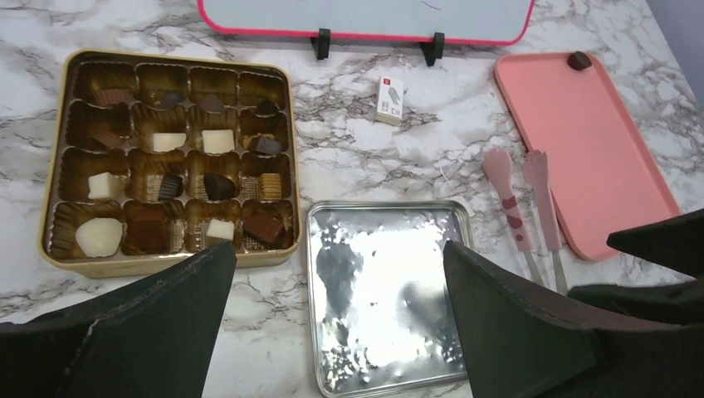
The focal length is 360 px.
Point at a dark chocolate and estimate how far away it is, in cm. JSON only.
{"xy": [265, 145], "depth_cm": 32.4}
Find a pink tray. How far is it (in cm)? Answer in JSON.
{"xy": [612, 195], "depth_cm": 49.8}
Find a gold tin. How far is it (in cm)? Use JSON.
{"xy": [115, 84], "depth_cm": 31.8}
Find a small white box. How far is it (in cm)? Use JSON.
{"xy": [389, 94], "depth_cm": 42.2}
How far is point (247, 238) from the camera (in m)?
0.31
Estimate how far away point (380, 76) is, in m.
0.45
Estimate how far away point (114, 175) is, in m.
0.29
